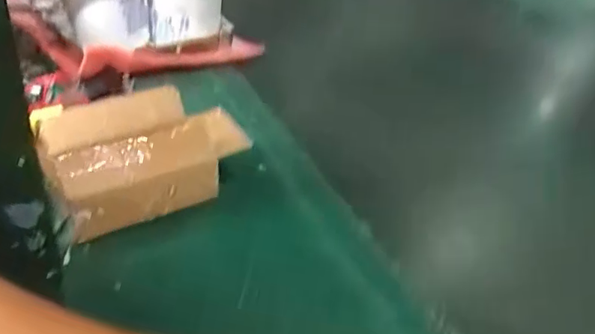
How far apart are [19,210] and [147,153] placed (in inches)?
5.22

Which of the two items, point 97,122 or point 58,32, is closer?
point 97,122

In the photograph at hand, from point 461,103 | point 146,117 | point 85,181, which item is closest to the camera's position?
point 85,181

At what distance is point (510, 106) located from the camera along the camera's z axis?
101.8 centimetres

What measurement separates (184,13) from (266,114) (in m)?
0.201

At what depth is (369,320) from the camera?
45.5 centimetres

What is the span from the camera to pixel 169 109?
21.53 inches

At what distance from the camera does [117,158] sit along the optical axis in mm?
490

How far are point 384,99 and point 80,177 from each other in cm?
85.8

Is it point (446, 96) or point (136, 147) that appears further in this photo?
point (446, 96)

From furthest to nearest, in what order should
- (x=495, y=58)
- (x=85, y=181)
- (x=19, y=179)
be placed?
(x=495, y=58) > (x=85, y=181) > (x=19, y=179)

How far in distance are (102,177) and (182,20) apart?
1.306 feet

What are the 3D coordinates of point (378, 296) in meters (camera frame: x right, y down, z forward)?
(0.071, 0.113, 0.466)

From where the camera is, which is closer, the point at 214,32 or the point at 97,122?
the point at 97,122

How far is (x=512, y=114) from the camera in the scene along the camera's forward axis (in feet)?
3.409

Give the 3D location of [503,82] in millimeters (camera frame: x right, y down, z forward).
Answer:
(374, -153, 970)

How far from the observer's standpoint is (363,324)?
456mm

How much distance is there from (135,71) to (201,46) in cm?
12.8

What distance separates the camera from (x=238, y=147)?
53.4 cm

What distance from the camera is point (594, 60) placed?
163.3 centimetres

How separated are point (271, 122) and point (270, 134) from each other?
0.056 ft

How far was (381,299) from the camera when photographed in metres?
0.462

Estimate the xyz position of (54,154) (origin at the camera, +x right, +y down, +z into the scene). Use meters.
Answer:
(-0.216, -0.011, 0.476)
